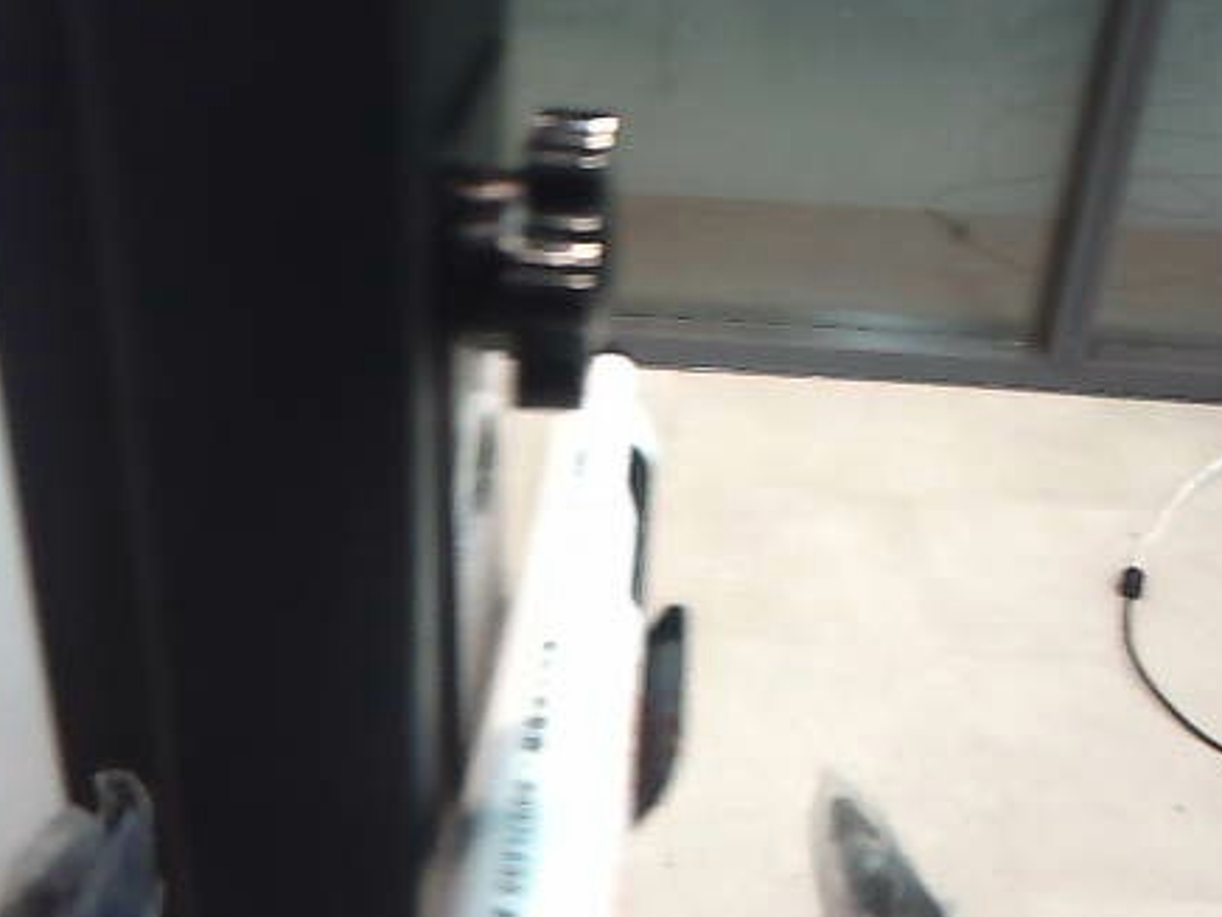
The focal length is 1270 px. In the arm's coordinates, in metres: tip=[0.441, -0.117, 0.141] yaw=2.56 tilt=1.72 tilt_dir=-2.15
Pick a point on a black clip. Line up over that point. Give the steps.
Black clip: at (547, 248)
Spot straight below the gripper: (485, 823)
Offset right in the picture ≈ 0.003 m
Offset up in the picture ≈ 0.009 m
Picture right, in the arm's axes = (cos(yaw), sin(yaw)) = (cos(2.56), sin(2.56)) = (-0.836, 0.549)
Picture up, in the arm's axes = (-sin(yaw), cos(yaw)) = (-0.549, -0.836)
Move = offset right × picture right + offset up × picture up = 0.003 × (-0.836, 0.549) + 0.009 × (-0.549, -0.836) = (-0.007, -0.006) m
New position = tip + move = (0.441, -0.117) + (-0.007, -0.006) = (0.434, -0.123) m
Length of the move = √((-0.007)² + (-0.006)²) = 0.009 m
Lined up before the move (within 0.02 m)? 0.009 < 0.02, so yes
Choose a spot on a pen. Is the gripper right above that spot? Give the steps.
Pen: at (561, 696)
Spot straight below the gripper: (485, 823)
Offset right in the picture ≈ 0.005 m
Offset up in the picture ≈ 0.015 m
Picture right, in the arm's axes = (cos(yaw), sin(yaw)) = (cos(2.56), sin(2.56)) = (-0.836, 0.549)
Picture up, in the arm's axes = (-sin(yaw), cos(yaw)) = (-0.549, -0.836)
Move = offset right × picture right + offset up × picture up = 0.005 × (-0.836, 0.549) + 0.015 × (-0.549, -0.836) = (-0.012, -0.010) m
New position = tip + move = (0.441, -0.117) + (-0.012, -0.010) = (0.429, -0.127) m
Length of the move = √((-0.012)² + (-0.010)²) = 0.016 m
Lined up (within 0.02 m)? 0.016 < 0.02, so yes
